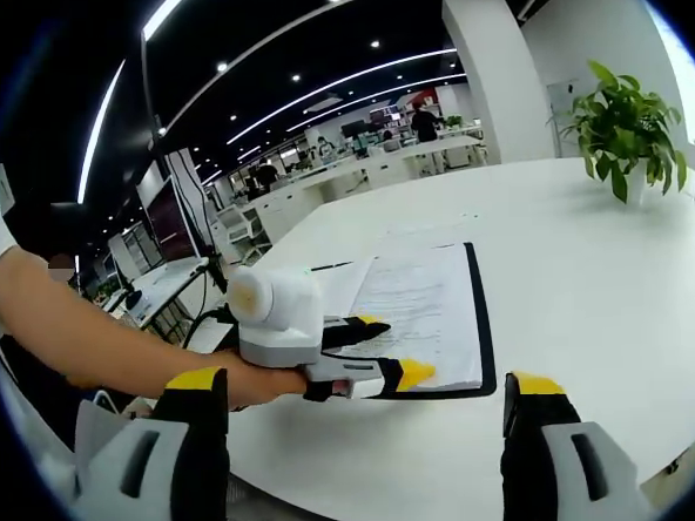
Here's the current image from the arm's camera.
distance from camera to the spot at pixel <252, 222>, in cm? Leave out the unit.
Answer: 321
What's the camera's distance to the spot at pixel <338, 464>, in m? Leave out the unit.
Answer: 0.18
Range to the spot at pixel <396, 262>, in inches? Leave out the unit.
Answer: 18
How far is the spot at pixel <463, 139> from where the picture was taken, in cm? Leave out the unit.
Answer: 240
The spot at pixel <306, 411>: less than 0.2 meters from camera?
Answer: nope
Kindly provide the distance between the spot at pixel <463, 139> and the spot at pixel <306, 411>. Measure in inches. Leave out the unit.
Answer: 119
